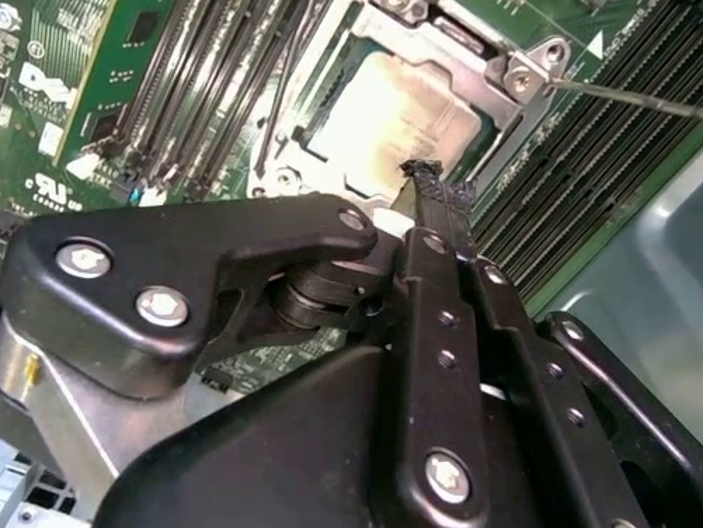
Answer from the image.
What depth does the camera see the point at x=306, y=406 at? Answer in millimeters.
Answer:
It's about 74 mm away.
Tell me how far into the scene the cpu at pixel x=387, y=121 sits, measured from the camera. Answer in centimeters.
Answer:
17.5 cm from the camera.
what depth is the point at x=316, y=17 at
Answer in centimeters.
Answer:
Depth: 16.6 cm.
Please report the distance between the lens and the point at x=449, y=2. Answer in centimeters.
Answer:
Around 15.7 cm.
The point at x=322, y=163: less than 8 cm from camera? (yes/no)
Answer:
No
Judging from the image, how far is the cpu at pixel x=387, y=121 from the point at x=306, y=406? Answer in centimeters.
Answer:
That's roughly 12.1 cm.
